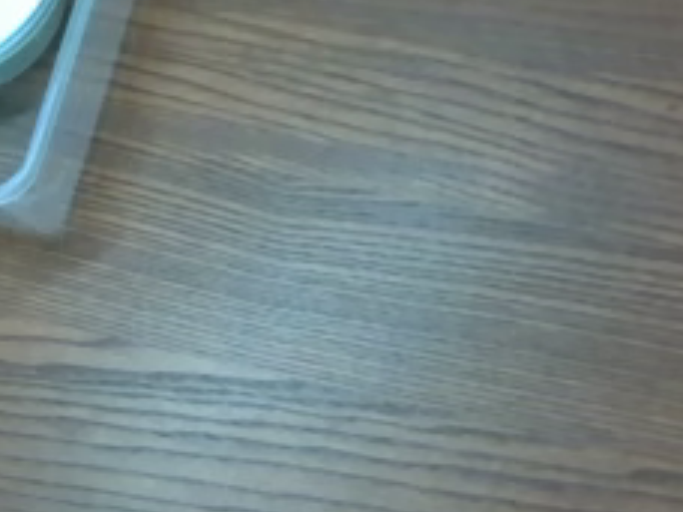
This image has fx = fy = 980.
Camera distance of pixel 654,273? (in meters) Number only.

0.445

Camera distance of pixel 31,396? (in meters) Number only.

0.421

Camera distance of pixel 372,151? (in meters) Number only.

0.453

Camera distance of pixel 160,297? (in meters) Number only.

0.434

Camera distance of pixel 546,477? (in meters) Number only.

0.424

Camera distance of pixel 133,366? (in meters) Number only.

0.427

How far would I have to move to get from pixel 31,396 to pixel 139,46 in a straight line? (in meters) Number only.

0.174

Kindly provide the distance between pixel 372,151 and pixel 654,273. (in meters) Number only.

0.128

